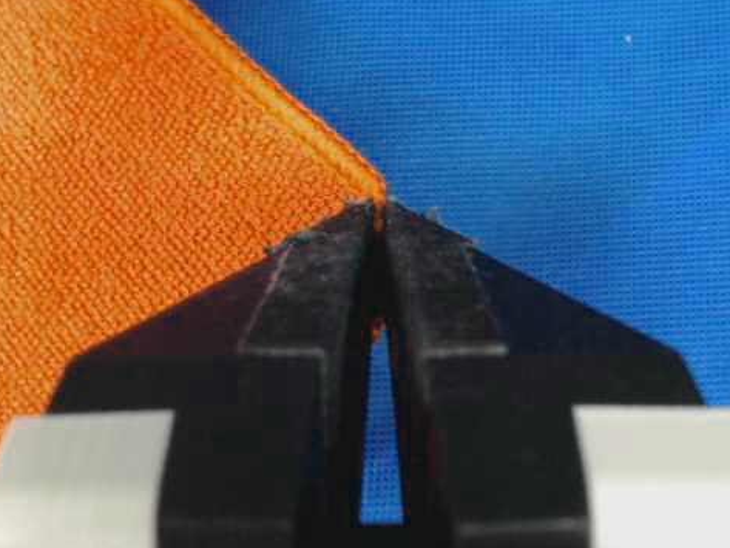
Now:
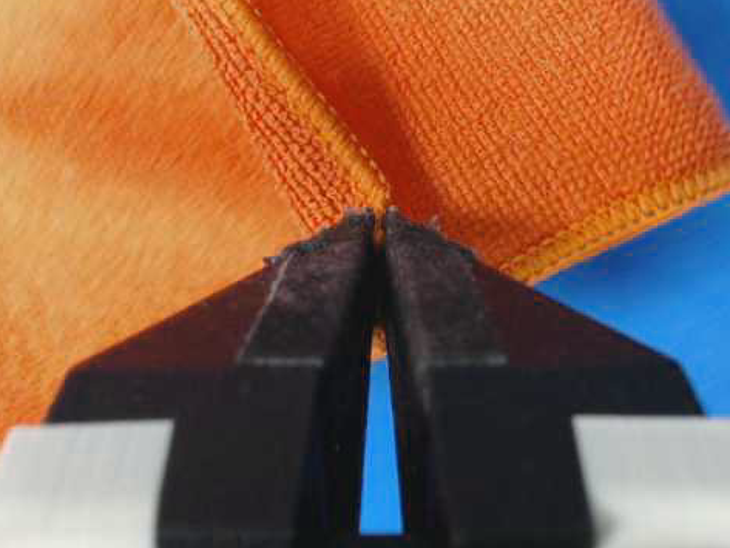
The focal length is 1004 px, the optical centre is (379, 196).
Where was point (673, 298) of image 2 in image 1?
out of view
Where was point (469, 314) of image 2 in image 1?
on the gripper
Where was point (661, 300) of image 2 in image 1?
out of view
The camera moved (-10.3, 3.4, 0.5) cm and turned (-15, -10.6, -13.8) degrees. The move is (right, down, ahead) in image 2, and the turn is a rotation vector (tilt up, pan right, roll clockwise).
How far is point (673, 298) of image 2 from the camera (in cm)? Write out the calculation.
In image 1: out of view, so can't triangulate
Estimated depth ≈ 20.9 cm
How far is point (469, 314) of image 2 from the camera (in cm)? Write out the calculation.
In image 1: it moves with the camera, so can't triangulate
Estimated depth ≈ 9.8 cm
